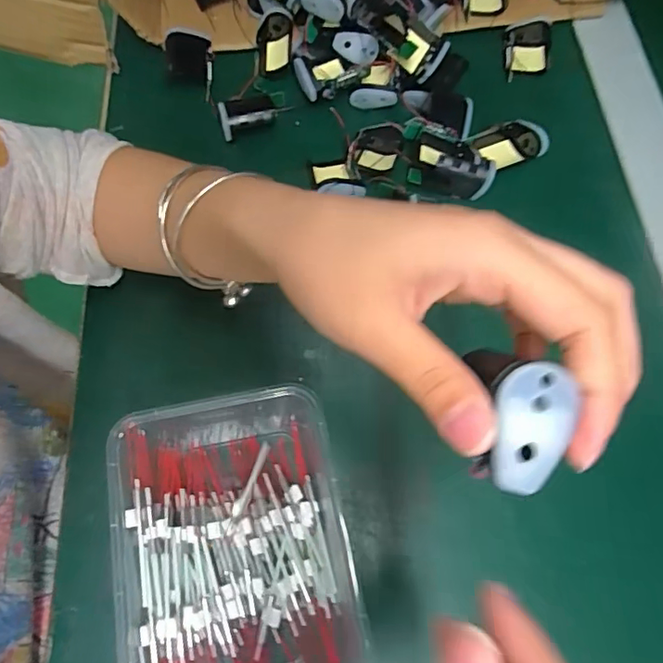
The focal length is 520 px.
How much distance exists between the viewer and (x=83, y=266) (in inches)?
11.63

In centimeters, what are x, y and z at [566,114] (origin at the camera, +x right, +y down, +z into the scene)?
(18.4, -17.2, 42.0)

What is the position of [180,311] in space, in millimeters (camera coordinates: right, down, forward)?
(-108, -15, 362)

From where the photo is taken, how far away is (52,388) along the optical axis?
36.9cm

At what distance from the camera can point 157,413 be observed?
0.264 m

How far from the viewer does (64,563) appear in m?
0.292

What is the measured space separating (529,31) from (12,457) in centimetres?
48.5

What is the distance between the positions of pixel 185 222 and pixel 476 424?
14.6 cm

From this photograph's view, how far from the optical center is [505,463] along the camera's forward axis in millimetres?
147

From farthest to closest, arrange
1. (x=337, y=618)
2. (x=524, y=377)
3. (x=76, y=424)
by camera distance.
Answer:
(x=76, y=424), (x=337, y=618), (x=524, y=377)

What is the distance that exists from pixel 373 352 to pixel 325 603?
0.184 meters

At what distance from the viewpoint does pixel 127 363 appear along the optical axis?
13.50 inches

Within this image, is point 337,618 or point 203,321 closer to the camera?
point 337,618

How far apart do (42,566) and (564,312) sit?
31.3cm

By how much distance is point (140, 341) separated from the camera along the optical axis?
1.145ft

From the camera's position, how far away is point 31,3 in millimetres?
385

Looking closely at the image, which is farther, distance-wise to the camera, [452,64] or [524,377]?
[452,64]

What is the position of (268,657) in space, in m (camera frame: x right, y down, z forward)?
(-0.035, 0.173, 0.277)

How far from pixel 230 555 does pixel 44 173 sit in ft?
0.738

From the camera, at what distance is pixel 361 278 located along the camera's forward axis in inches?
6.21

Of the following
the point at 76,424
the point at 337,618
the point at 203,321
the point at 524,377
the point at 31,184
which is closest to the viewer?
the point at 524,377

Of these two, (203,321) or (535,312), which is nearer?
(535,312)
